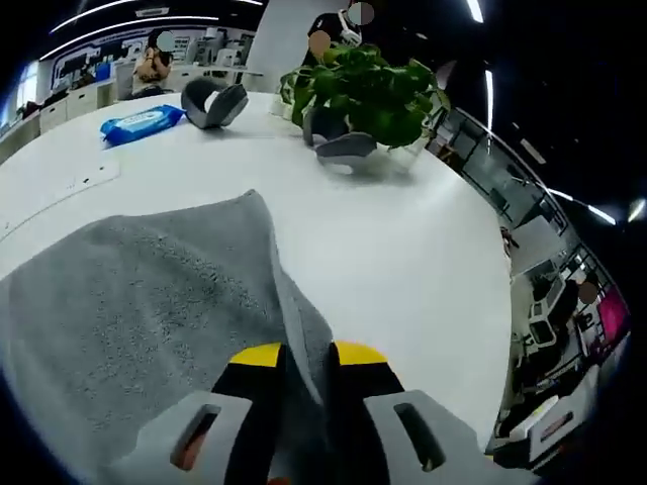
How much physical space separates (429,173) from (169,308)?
34.10 inches

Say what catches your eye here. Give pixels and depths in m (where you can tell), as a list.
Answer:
- white bench (404, 253): 0.273 m
- grey towel (130, 304)

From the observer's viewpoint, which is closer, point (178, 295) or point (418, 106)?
point (178, 295)

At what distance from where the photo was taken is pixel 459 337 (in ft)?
0.66

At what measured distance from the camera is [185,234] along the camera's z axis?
0.16m

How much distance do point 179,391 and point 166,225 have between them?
5.51 inches

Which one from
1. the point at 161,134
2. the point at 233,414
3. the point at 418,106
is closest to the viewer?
the point at 233,414

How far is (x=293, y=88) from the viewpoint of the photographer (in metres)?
0.40

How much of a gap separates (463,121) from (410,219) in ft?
24.04

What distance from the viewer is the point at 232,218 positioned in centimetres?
19.7

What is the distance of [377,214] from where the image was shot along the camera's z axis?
31.6cm

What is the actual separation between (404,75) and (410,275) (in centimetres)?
40.0

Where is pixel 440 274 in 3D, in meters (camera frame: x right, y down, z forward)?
(0.181, 0.042, 0.272)

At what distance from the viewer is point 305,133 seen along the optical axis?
0.41 meters

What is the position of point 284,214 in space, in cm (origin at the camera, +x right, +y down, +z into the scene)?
(-3.5, -3.5, 24.0)

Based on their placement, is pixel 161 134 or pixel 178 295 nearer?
pixel 178 295

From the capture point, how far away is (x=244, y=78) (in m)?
2.43

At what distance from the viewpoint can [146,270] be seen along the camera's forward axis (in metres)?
0.13
